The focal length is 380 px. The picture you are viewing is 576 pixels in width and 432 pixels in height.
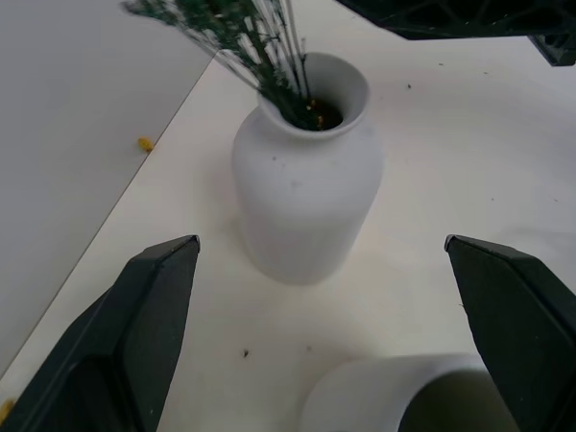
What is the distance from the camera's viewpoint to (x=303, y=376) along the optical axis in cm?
22.9

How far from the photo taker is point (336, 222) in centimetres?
18.5

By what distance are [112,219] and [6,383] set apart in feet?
0.395

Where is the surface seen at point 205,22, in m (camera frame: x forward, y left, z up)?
(0.114, 0.025, 0.059)

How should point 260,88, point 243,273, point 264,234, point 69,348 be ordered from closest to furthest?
point 69,348 → point 260,88 → point 264,234 → point 243,273

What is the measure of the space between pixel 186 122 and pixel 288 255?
176 millimetres

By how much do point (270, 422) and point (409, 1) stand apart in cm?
21.7

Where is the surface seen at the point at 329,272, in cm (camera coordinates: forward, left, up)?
(24.9, -2.7, -3.7)

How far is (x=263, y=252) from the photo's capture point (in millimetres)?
218

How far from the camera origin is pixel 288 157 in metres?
0.162

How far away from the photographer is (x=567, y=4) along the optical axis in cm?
9.0

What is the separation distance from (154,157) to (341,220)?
0.607 ft

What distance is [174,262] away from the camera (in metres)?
0.084

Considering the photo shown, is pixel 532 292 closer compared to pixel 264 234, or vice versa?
pixel 532 292

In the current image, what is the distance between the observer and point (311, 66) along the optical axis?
0.164 metres

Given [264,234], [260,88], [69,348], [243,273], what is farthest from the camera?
[243,273]

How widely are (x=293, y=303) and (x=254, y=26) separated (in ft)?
0.581

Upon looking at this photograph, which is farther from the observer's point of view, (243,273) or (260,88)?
(243,273)

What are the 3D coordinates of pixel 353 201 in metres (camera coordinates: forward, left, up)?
(0.180, -0.031, 0.007)

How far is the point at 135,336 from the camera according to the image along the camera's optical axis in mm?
64

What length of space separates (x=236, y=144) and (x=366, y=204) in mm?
71

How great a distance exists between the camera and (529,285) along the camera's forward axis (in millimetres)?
71

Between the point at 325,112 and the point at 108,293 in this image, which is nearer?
the point at 108,293
